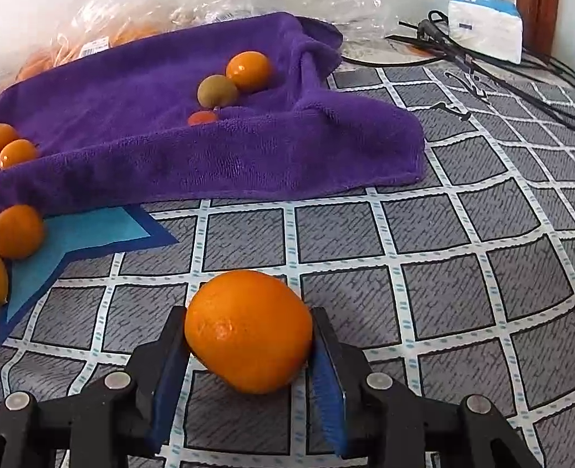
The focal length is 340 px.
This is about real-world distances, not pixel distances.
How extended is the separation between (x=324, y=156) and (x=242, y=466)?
0.447 ft

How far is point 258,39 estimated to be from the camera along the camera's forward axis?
28.3cm

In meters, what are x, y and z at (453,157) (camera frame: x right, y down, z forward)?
(0.097, -0.043, 0.179)

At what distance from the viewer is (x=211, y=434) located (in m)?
0.101

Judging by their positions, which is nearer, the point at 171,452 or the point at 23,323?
the point at 171,452

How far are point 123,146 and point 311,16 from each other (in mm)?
293

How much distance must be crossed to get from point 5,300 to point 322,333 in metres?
0.164

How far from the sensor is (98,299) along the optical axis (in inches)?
5.43

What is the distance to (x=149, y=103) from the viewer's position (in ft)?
0.806

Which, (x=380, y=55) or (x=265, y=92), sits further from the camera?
(x=380, y=55)

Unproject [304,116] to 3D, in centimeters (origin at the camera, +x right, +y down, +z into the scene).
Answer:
(0.9, -5.4, 15.4)

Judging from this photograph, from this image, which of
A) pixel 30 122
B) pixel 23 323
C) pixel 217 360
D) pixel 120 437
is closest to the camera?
pixel 120 437

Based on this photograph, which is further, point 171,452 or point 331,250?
point 331,250

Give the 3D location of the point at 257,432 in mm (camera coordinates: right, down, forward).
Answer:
(-9, 67, 102)

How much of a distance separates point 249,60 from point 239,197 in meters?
0.116

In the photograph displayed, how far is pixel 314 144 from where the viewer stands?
0.519ft

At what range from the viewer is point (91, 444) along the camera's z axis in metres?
0.050

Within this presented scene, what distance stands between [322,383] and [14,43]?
655 mm

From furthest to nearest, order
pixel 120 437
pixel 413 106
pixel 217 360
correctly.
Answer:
pixel 413 106 → pixel 217 360 → pixel 120 437

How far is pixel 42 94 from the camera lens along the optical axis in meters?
0.283

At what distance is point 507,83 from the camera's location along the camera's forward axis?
24.6 cm

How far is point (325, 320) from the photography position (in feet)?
0.348

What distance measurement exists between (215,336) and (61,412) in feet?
0.157
